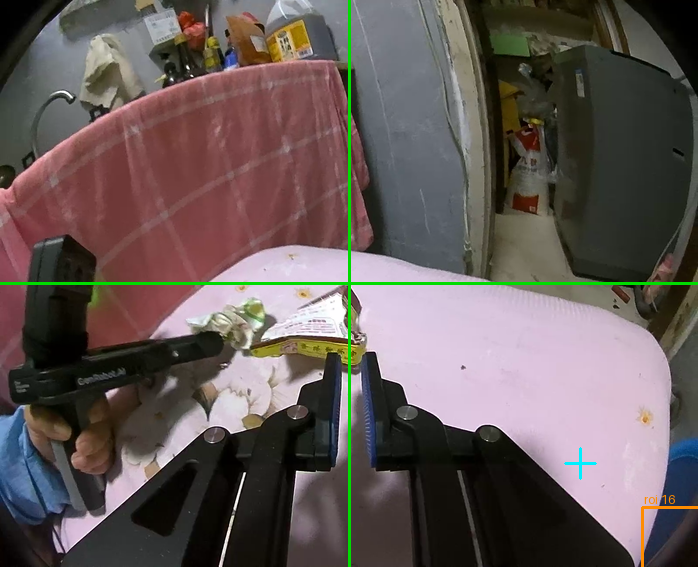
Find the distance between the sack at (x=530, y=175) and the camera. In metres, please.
1.029 m

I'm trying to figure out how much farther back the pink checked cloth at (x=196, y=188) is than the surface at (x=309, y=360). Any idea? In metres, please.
0.090 m

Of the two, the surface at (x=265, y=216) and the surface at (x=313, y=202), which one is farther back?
The surface at (x=313, y=202)

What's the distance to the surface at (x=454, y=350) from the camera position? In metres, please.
0.157 m

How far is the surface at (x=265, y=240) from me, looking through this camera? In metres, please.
0.384 m

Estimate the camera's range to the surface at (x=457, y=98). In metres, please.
0.382 m

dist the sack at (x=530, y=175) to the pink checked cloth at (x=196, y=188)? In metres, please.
1.428 m

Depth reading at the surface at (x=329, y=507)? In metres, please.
0.100 m

